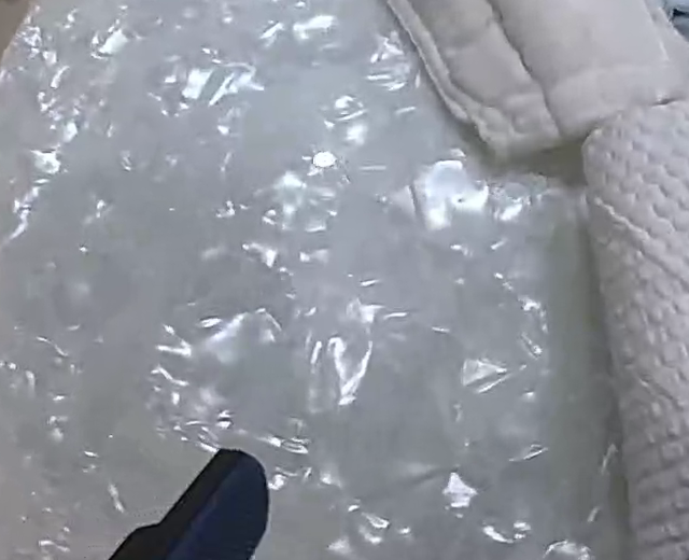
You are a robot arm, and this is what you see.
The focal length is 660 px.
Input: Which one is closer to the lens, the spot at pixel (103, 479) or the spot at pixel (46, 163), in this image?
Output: spot at pixel (103, 479)
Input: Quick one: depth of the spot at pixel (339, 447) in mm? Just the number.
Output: 173
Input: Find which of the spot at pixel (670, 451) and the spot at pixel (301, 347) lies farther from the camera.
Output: spot at pixel (301, 347)
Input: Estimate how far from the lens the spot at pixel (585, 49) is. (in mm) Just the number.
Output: 192
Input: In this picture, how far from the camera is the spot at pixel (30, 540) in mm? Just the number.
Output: 179
